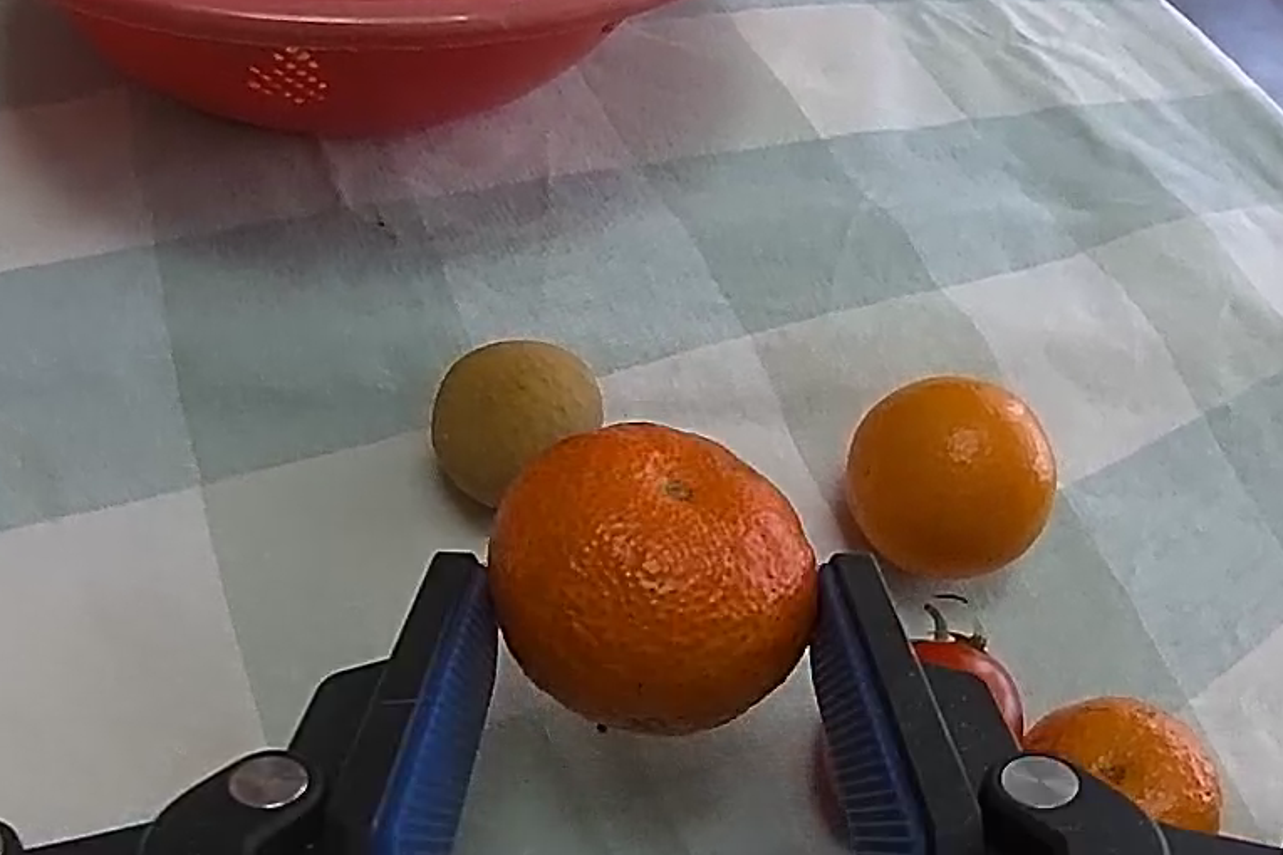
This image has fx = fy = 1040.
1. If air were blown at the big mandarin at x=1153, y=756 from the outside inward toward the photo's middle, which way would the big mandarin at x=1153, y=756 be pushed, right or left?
left
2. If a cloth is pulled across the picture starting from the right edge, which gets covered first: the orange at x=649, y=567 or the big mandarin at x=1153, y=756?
the big mandarin
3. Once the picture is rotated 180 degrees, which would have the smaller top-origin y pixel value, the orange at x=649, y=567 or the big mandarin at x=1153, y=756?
the big mandarin
